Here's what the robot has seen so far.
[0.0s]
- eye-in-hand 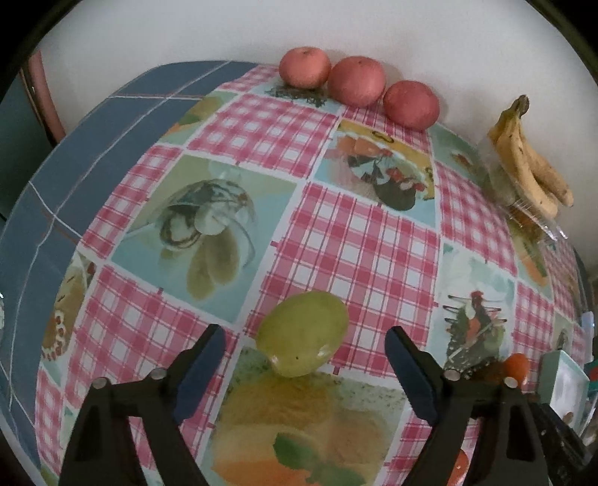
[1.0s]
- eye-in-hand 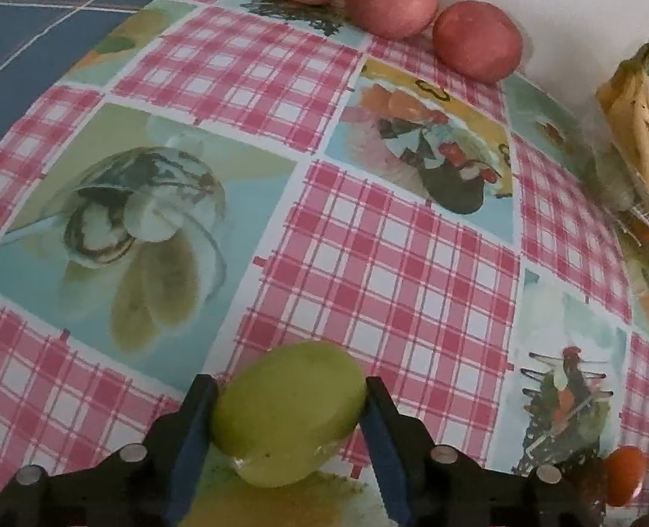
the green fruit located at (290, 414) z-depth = 3.6 in
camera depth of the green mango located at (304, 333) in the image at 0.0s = 4.0 in
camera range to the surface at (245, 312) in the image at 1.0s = 5.3 in
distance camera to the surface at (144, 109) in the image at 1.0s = 6.4 in
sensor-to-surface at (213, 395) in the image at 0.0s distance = 4.4 in
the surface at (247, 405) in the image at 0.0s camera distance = 4.4 in
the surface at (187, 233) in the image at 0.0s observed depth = 5.8 in
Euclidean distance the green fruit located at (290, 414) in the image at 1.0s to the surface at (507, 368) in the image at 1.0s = 4.7 in
